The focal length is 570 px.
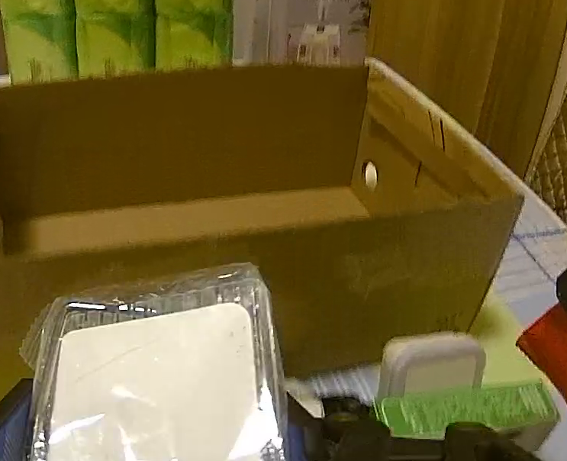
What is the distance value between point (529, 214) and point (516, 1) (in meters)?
0.534

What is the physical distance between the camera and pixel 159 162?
1.558ft

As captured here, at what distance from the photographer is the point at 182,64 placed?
60.4 cm

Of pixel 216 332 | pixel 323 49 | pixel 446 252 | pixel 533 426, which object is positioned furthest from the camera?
pixel 323 49

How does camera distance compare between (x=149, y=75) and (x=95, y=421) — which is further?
(x=149, y=75)

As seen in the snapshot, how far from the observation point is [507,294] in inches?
18.61

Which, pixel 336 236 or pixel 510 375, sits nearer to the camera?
pixel 336 236

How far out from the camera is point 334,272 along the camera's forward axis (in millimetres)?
322

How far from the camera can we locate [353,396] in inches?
14.34

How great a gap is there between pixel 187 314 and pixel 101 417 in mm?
35

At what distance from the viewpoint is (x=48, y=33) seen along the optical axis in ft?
1.786

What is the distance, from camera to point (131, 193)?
0.482 meters

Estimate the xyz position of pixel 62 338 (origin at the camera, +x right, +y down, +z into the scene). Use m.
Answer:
(-0.055, 0.027, 0.134)

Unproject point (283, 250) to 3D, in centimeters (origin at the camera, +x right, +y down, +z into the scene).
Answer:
(0.0, 1.0, 29.6)

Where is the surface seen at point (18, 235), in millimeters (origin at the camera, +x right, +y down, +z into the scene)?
(-218, 3, 438)

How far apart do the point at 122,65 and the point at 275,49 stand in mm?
199

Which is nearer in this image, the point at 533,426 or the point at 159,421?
the point at 159,421

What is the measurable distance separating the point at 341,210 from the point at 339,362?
18.6 cm

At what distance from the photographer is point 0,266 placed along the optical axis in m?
0.237

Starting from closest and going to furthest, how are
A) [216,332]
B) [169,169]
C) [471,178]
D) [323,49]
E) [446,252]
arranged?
[216,332] → [446,252] → [471,178] → [169,169] → [323,49]

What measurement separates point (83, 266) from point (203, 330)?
0.453ft

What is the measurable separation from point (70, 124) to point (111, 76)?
51 millimetres

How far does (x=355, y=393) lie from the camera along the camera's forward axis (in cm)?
36.7
